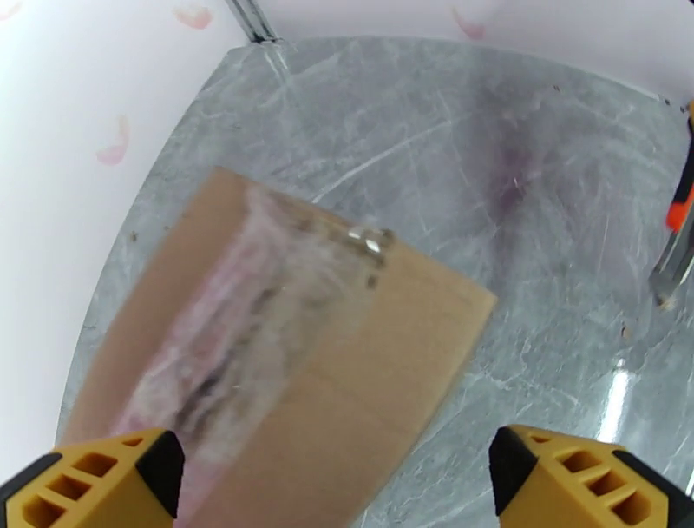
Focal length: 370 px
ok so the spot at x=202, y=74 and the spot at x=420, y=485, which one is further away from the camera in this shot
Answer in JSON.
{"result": "spot at x=202, y=74"}
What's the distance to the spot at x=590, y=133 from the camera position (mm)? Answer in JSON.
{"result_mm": 275}
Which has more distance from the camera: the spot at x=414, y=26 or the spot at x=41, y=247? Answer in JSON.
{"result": "spot at x=414, y=26"}
